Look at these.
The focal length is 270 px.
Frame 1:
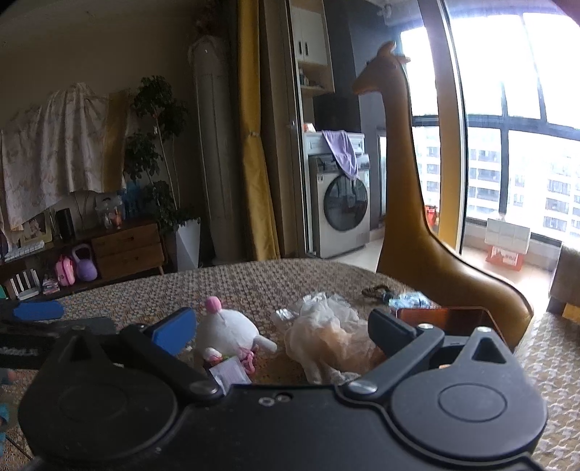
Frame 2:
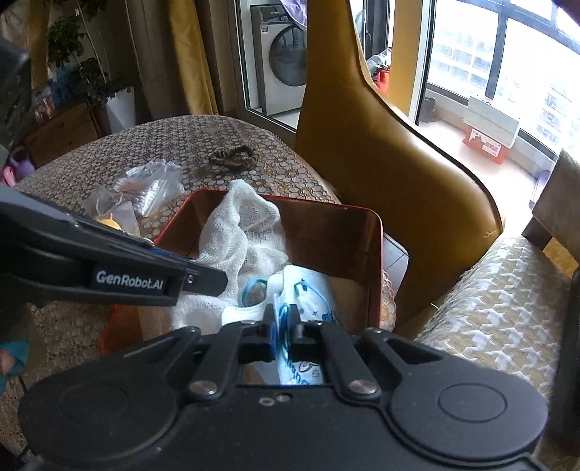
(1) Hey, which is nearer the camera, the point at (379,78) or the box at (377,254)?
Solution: the box at (377,254)
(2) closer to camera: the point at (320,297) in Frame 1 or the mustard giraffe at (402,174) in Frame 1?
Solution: the point at (320,297) in Frame 1
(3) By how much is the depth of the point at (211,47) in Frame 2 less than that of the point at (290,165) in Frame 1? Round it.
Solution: 0.54 m
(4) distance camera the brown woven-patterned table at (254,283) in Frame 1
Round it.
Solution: 0.70 m
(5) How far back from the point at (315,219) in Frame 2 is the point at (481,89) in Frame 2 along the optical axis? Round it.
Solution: 1.15 m
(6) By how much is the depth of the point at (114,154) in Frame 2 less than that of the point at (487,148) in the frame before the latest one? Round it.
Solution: 1.29 m
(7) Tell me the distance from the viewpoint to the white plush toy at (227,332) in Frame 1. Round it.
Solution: 0.39 m
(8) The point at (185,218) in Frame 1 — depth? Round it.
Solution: 1.79 m
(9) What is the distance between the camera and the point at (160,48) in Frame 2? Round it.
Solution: 1.14 m
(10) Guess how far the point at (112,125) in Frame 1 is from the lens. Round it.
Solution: 1.51 m
